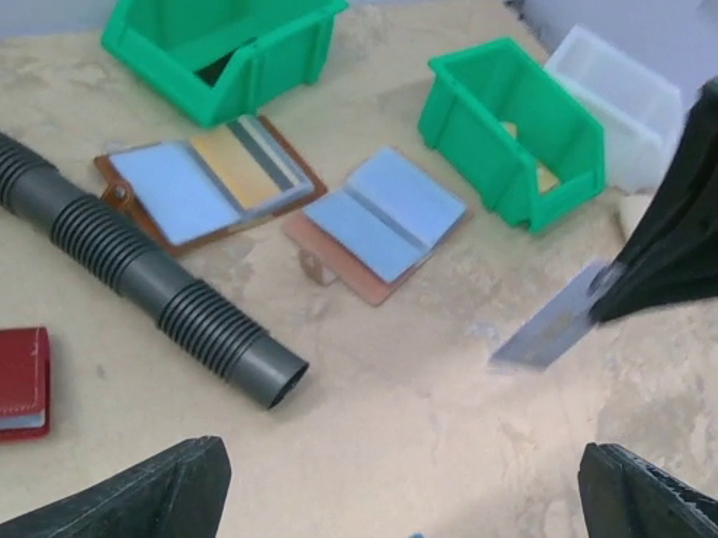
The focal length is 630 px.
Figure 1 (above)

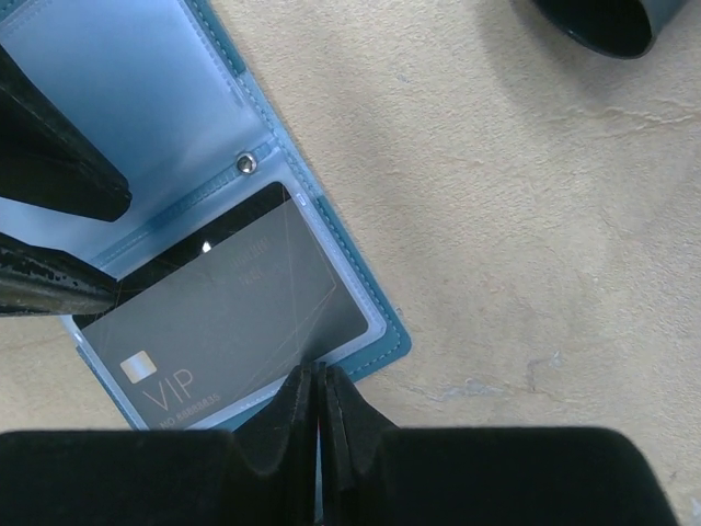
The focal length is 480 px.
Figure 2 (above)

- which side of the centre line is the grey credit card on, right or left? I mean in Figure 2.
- left
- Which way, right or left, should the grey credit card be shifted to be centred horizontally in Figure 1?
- left
